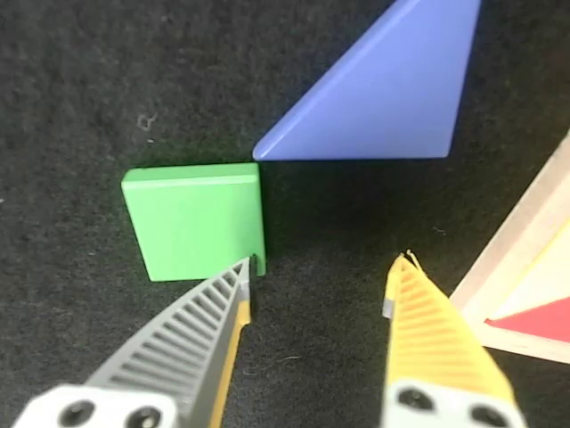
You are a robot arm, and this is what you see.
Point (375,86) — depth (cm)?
~8.8 cm
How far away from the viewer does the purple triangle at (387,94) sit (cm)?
~8.9 cm
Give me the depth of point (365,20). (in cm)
~8.9 cm
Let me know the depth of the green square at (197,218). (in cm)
~11.0 cm
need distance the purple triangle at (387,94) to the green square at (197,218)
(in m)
~0.057 m
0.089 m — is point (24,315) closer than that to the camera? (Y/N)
N
